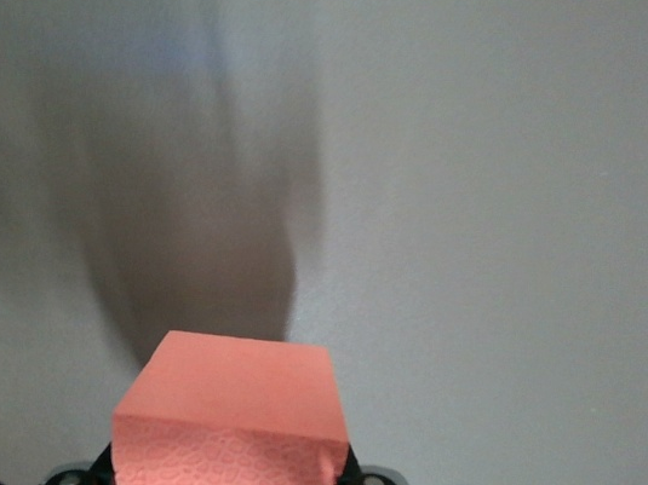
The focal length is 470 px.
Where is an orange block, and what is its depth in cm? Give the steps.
Position in the image: (231, 444)
Edge pixels: (113, 446), (347, 446)
Apparent size = 347 − 113 = 234 px
Real size ≈ 5.8 cm
Depth = focal length × real size / apparent size = 470 × 5.8 / 234 = 11.6 cm
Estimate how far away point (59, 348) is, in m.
0.20
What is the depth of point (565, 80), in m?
0.18
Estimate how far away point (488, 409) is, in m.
0.24
